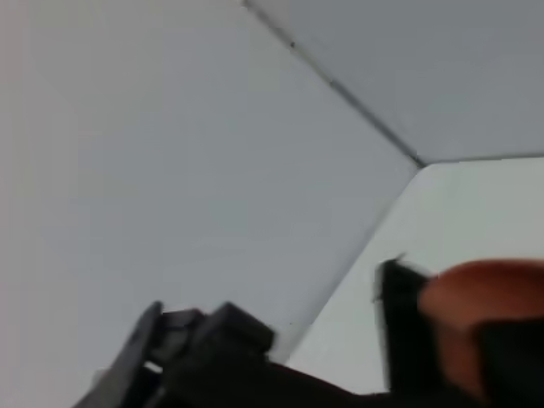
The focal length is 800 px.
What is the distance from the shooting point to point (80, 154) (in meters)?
0.717

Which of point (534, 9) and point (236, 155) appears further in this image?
point (236, 155)

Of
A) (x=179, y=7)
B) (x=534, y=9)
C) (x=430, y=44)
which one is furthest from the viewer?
(x=179, y=7)

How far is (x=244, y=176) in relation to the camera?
77.3 centimetres

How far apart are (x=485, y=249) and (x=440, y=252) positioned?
58 millimetres

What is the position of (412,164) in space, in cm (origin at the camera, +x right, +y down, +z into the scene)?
(14.8, -4.1, 83.8)

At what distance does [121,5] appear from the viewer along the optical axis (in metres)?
0.722

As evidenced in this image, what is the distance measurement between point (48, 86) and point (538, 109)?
0.410 metres

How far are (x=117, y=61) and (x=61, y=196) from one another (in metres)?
0.128

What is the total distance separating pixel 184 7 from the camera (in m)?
0.743

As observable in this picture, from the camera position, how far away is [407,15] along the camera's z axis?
618 millimetres

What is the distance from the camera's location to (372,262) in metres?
0.776

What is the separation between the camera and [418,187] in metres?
0.799

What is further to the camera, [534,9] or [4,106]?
[4,106]

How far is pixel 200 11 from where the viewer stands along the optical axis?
74.9cm

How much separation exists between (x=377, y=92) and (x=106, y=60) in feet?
0.817

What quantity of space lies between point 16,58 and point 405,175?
39.1 centimetres

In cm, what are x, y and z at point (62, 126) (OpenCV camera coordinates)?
(-17.9, -6.7, 71.1)

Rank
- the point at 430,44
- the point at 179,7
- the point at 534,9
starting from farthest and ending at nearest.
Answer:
the point at 179,7 > the point at 430,44 > the point at 534,9

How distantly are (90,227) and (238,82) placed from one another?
19.0cm

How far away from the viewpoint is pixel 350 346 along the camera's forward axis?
0.702 meters

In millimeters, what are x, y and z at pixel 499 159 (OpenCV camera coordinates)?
(206, -40, 712)
